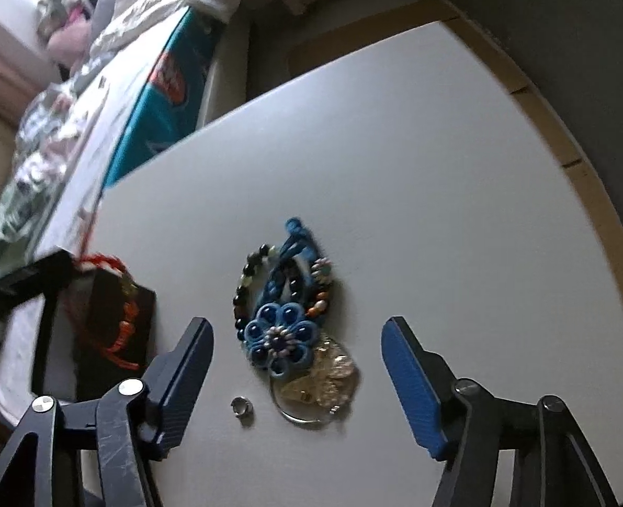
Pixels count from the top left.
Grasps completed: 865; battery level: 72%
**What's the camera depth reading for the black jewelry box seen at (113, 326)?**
19.6 cm

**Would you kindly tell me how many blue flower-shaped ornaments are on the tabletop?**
Just one

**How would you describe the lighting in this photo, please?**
Rather dim, with soft light

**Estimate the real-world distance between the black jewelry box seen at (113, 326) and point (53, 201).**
45.7 cm

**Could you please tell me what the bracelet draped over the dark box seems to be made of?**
It seems to be made of red beads strung on a red cord.

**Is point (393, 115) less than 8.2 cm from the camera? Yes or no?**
no

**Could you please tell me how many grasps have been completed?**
So far, 865 grasps have been completed.

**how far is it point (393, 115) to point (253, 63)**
124.0 cm

